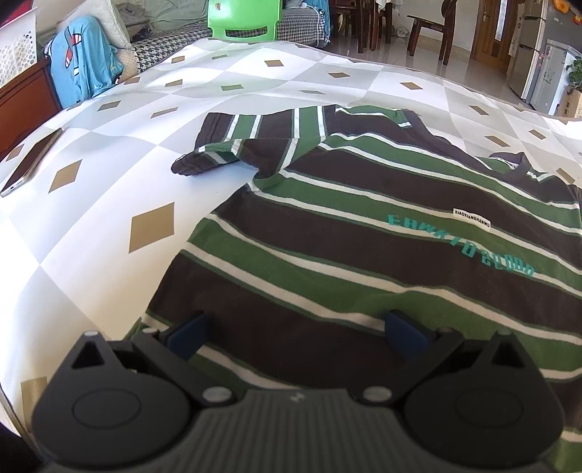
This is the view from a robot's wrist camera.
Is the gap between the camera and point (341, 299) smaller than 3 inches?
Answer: no
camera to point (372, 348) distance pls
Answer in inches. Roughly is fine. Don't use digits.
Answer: five inches
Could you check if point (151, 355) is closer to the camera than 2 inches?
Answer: no
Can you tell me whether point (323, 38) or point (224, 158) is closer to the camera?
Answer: point (224, 158)
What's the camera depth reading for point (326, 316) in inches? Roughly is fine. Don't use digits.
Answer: six inches
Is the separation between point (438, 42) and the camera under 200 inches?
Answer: yes
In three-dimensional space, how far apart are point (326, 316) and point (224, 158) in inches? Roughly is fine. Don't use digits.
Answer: seven inches
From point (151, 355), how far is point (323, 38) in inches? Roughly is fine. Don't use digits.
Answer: eighty-two inches
